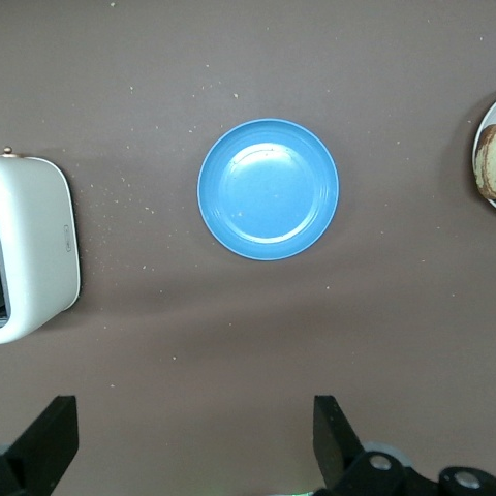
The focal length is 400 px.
**If the camera panned right, would the toaster near (6, 202)'s distance from the centre of the view grow?**
Yes

**Scanning sideways across the image, starting from which edge, left or right, would the toaster near (6, 202) turn up later?**
Right

